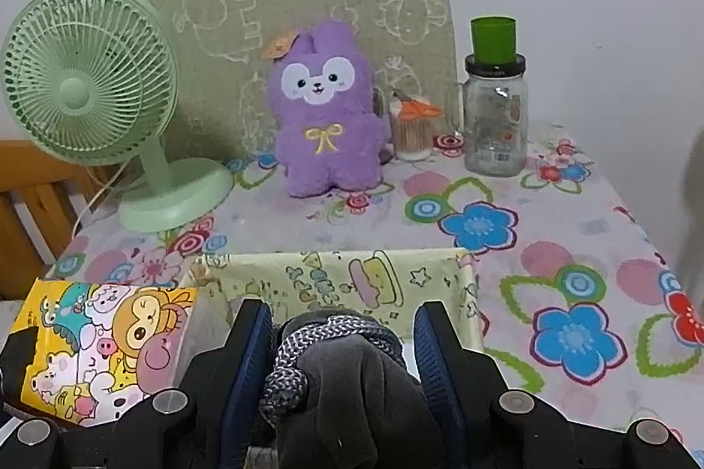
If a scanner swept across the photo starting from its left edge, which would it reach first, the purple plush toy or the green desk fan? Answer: the green desk fan
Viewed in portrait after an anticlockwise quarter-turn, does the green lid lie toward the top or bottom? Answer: top
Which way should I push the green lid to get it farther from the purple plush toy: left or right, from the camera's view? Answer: right
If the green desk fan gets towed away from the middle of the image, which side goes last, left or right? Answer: right
